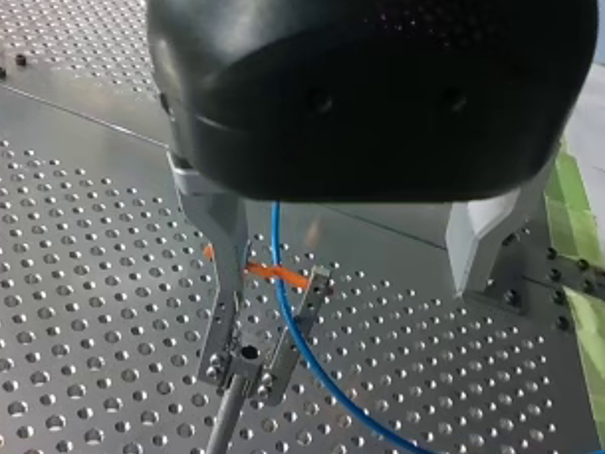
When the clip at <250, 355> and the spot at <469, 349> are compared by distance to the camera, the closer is the clip at <250, 355>.
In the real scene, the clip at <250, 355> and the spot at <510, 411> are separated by 23.8 centimeters, point to point.
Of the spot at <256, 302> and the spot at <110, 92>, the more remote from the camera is the spot at <110, 92>.
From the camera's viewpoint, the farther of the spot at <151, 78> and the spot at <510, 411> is the spot at <151, 78>.
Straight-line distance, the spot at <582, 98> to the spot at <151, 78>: 63.0 centimeters.
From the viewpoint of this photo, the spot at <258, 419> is 32.6 centimeters away.
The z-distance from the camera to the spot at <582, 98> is 88.5 centimeters.
